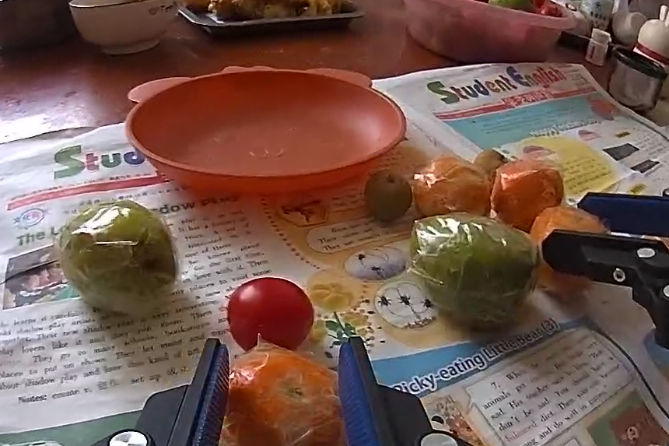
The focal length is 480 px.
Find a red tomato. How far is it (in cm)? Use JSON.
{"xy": [270, 313], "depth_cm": 15.9}
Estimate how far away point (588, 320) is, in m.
0.183
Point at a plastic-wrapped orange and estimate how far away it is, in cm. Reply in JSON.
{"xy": [281, 419], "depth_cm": 11.8}
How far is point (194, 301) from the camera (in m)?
0.188
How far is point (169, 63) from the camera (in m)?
0.411
